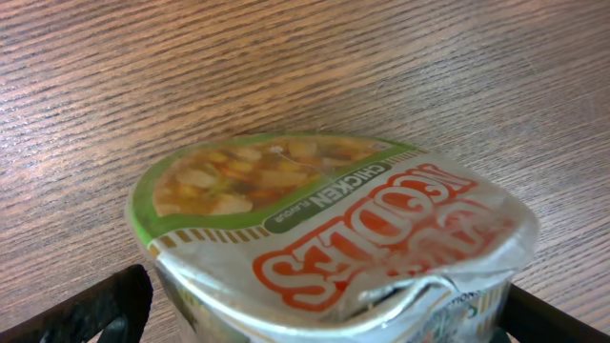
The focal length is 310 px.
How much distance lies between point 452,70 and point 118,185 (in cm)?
14.7

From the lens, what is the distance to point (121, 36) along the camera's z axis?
10.8cm

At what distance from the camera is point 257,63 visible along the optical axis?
0.390 feet

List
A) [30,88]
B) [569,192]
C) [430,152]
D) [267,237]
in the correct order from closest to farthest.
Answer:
[267,237] → [30,88] → [430,152] → [569,192]

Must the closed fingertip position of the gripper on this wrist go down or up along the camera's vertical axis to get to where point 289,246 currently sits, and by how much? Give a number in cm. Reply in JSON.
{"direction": "up", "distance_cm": 1.7}

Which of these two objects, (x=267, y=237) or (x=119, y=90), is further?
(x=119, y=90)

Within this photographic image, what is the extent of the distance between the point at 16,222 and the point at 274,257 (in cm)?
11.3

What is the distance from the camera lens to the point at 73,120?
0.363 feet

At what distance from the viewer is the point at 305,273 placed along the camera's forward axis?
62 millimetres

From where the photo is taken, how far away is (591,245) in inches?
7.14

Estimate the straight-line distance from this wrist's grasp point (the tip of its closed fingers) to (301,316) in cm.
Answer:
4.3

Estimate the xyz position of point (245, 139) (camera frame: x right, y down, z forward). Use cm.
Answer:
(-2.3, -1.3, 12.1)

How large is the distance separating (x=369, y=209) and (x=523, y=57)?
121 mm

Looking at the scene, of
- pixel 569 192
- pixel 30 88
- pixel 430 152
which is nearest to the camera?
pixel 30 88

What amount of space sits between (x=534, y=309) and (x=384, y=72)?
97 mm

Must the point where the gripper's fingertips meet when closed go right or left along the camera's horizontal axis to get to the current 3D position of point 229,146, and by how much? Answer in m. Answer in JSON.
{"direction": "left", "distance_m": 0.028}

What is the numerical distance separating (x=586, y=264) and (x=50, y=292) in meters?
0.278

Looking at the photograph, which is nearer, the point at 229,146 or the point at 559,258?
the point at 229,146

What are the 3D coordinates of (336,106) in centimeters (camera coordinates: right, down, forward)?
(1.3, -2.7, 12.9)

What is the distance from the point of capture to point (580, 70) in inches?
5.94

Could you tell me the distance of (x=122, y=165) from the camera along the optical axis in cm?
11.8

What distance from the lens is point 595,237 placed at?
18.1 cm

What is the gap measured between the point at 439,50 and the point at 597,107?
98 mm

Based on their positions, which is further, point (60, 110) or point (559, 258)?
point (559, 258)

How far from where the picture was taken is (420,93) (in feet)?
0.446

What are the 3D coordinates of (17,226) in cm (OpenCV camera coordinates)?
(-10.8, 2.0, 11.5)

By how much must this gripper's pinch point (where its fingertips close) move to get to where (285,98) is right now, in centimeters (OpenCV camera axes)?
(-0.7, -6.3, 2.9)
